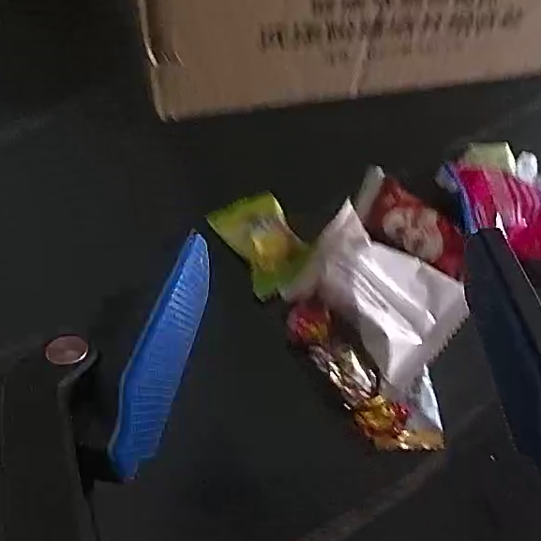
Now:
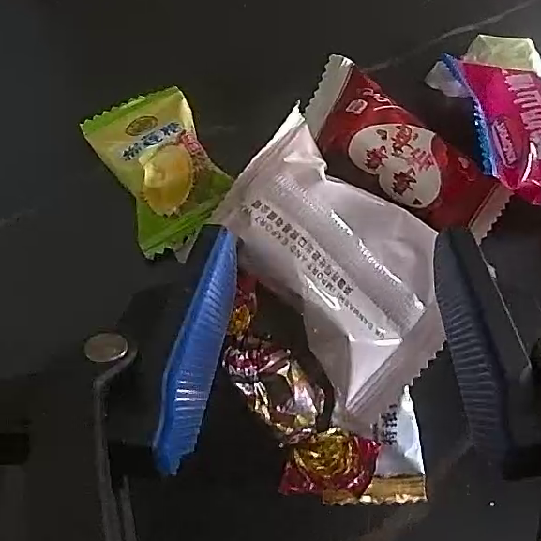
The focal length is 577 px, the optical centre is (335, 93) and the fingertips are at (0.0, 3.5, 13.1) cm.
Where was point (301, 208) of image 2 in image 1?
[356, 261]
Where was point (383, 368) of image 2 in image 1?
[410, 358]
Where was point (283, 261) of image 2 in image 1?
[348, 293]
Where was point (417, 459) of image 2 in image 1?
[436, 418]
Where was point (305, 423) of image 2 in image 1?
[363, 393]
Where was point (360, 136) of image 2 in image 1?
[390, 217]
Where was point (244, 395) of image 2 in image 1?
[325, 374]
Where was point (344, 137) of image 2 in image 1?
[381, 218]
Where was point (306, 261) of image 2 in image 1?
[361, 292]
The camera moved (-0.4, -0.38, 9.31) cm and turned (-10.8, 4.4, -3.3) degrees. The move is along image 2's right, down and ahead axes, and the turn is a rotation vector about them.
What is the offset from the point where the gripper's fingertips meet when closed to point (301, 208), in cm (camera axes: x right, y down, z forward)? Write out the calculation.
In image 1: (356, 261)
Lens distortion: too large to triangulate
Depth by eye: about 13.1 cm
Right of the camera = (x - centre x) * depth / focal length = (301 - 335) * 13.1 / 577 = -0.8 cm
Down from the camera = (y - centre y) * depth / focal length = (208 - 93) * 13.1 / 577 = 2.6 cm
Offset = (right, down, depth) - fingertips = (-0.8, 2.6, 13.1) - (0.0, 3.5, 13.1) = (-0.8, -0.9, 0.0) cm
If I closed now, would that point be between the fingertips? yes
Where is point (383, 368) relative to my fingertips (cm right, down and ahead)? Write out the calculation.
In image 1: (410, 358)
Lens distortion: noticeable, but triangulation still works here
Corrected for the turn = (410, 358) rotated by (10.8, -4.4, 3.3) degrees = (351, 237)
Parallax in y = 237 - 368 = -131 px
Pixels from centre = 237 - 93 = 144 px
Depth = (focal length * move down - pixels from centre * move ahead) / parallax = (577 * (-0.38) - 144 * 9.31) / (-131) = (-219.26 - 1340.64) / (-131) = -1559.9 / (-131) = 11.9 cm
Right of the camera: about 1.1 cm
Down from the camera: about 6.2 cm
Offset = (right, down, depth) - fingertips = (1.1, 6.2, 11.9) - (0.0, 3.5, 13.1) = (1.1, 2.7, -1.2) cm
If I closed now, would that point be between the fingertips? no
